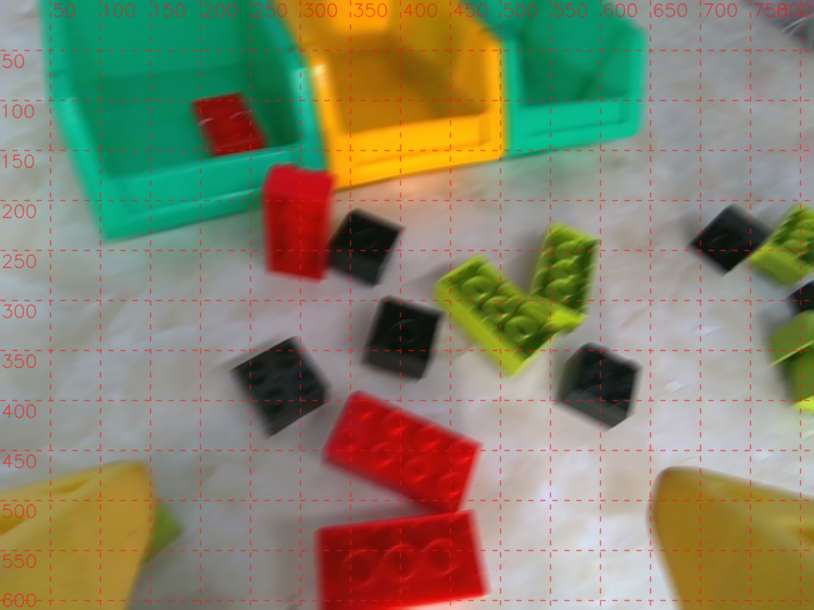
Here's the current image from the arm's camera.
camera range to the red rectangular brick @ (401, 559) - 0.196 metres
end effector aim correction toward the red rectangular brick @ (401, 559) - 0.000 metres left / 0.103 metres down
